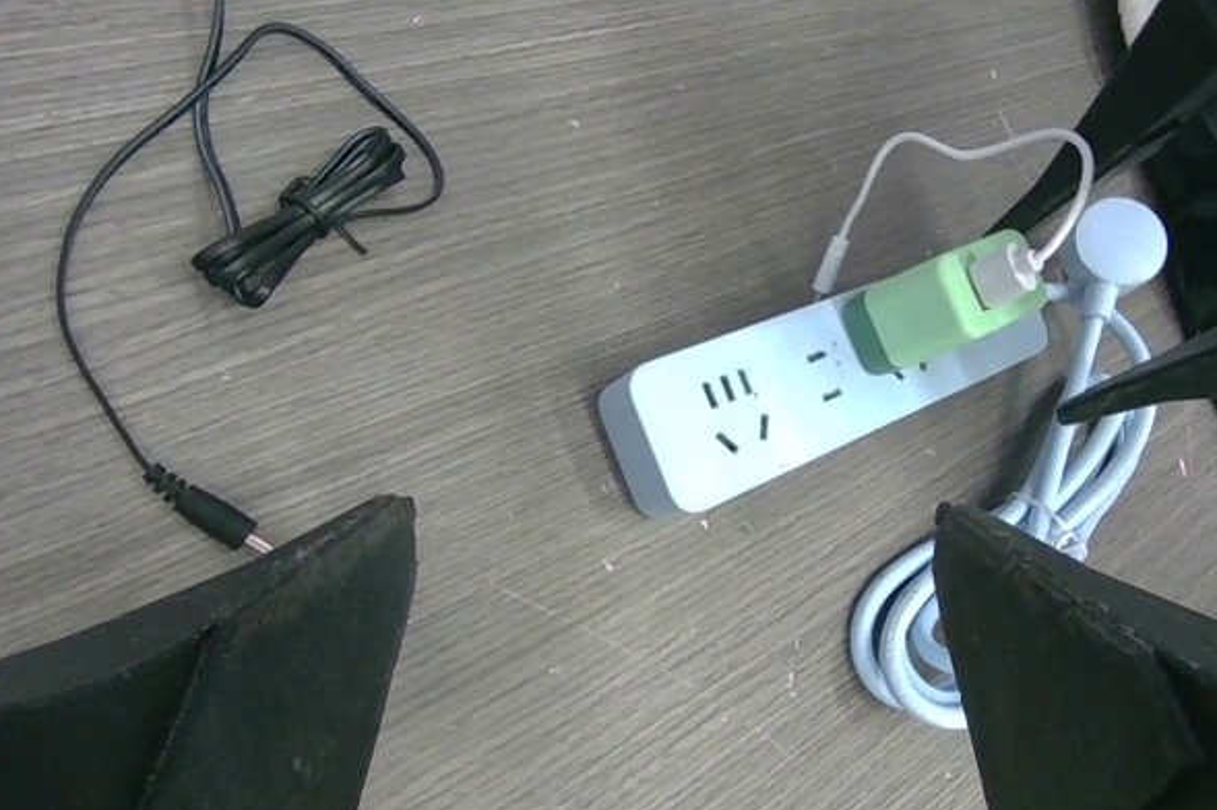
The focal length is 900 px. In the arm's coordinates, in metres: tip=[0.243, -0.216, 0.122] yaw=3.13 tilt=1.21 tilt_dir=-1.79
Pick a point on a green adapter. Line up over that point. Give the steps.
Green adapter: pixel (922, 315)
Spot straight below the gripper: (483, 580)
Offset right in the picture ≈ 0.107 m
Offset up in the picture ≈ 0.076 m
Picture right, in the arm's axes = (cos(yaw), sin(yaw)) = (cos(3.13), sin(3.13)) = (-1.000, 0.012)
Picture up, in the arm's axes = (-sin(yaw), cos(yaw)) = (-0.012, -1.000)
Move = offset right · picture right + offset up · picture up = 0.107 · (-1.000, 0.012) + 0.076 · (-0.012, -1.000) = (-0.108, -0.075) m
Goal = tip + move = (0.243, -0.216) + (-0.108, -0.075) = (0.135, -0.291) m
Length of the move = √((-0.108)² + (-0.075)²) = 0.131 m
Lined up already (within 0.02 m)? 0.131 ≥ 0.02, so no
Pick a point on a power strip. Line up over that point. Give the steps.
Power strip: pixel (757, 399)
Spot straight below the gripper: (483, 580)
Offset right in the picture ≈ 0.067 m
Offset up in the picture ≈ 0.053 m
Picture right, in the arm's axes = (cos(yaw), sin(yaw)) = (cos(3.13), sin(3.13)) = (-1.000, 0.012)
Picture up, in the arm's axes = (-sin(yaw), cos(yaw)) = (-0.012, -1.000)
Move = offset right · picture right + offset up · picture up = 0.067 · (-1.000, 0.012) + 0.053 · (-0.012, -1.000) = (-0.068, -0.052) m
Goal = tip + move = (0.243, -0.216) + (-0.068, -0.052) = (0.175, -0.268) m
Length of the move = √((-0.068)² + (-0.052)²) = 0.086 m
Lined up already (within 0.02 m)? 0.086 ≥ 0.02, so no
